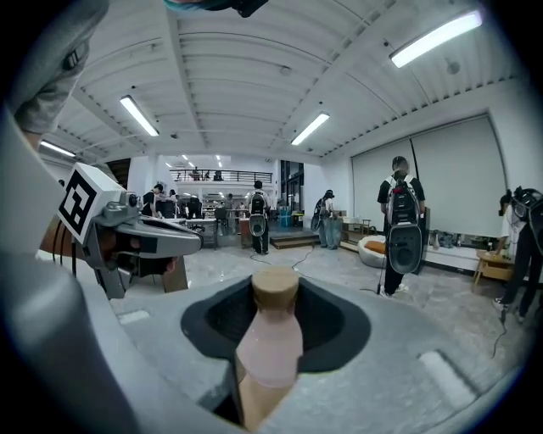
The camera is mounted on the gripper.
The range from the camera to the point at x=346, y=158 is 350 centimeters.
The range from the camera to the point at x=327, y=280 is 180 centimeters.
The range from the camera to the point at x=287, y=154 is 415 centimeters.
